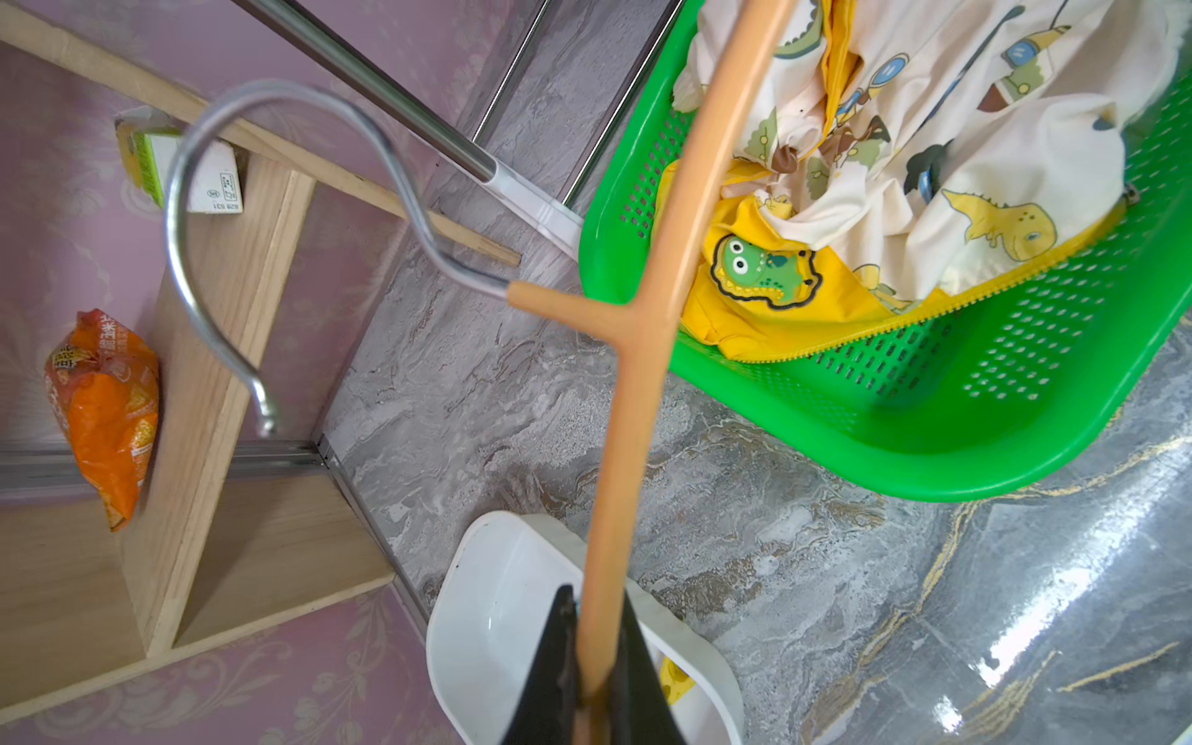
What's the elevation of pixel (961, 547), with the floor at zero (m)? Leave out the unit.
0.000
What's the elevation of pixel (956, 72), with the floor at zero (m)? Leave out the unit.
0.078
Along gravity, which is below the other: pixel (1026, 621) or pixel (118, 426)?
pixel (1026, 621)
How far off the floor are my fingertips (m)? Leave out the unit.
0.244
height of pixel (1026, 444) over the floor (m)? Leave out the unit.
0.096
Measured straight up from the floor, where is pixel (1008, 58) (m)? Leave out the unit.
0.064
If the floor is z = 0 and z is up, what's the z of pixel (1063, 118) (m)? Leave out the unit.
0.083
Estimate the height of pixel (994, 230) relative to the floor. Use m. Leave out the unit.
0.055
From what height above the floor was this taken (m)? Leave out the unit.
0.333
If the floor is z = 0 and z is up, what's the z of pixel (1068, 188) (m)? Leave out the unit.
0.077
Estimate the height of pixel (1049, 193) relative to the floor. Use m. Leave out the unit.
0.077
